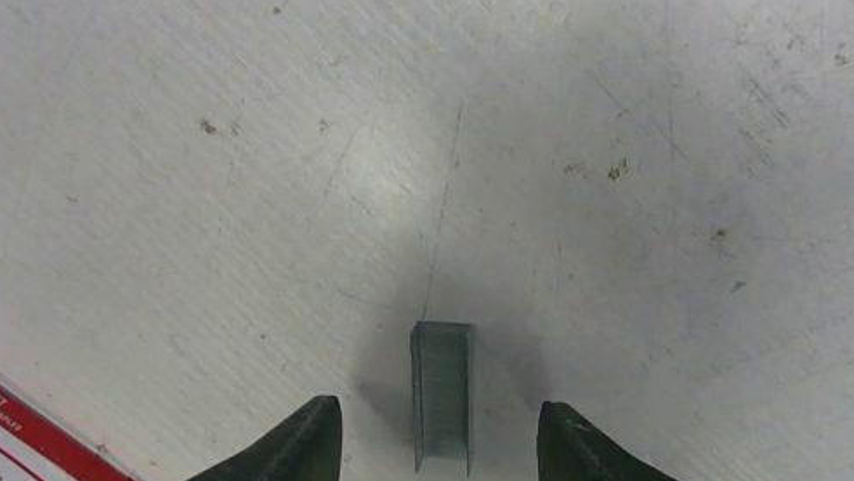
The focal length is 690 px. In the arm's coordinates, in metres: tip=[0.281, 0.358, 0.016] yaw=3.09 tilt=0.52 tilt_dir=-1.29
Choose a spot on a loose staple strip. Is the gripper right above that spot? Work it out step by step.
Loose staple strip: pixel (441, 393)
Going straight down, the gripper lands at: (445, 396)
Error right in the picture: about -0.001 m
Error up in the picture: about 0.001 m
Picture right, in the arm's axes = (cos(yaw), sin(yaw)) = (cos(3.09), sin(3.09)) = (-0.999, 0.052)
Picture up, in the arm's axes = (-sin(yaw), cos(yaw)) = (-0.052, -0.999)
Move = error right * picture right + error up * picture up = -0.001 * (-0.999, 0.052) + 0.001 * (-0.052, -0.999) = (0.001, -0.001) m
New position = tip + move = (0.281, 0.358) + (0.001, -0.001) = (0.282, 0.357) m
Length of the move = sqrt(0.001^2 + (-0.001)^2) = 0.001 m
Lined up (within 0.02 m)? 0.001 < 0.02, so yes
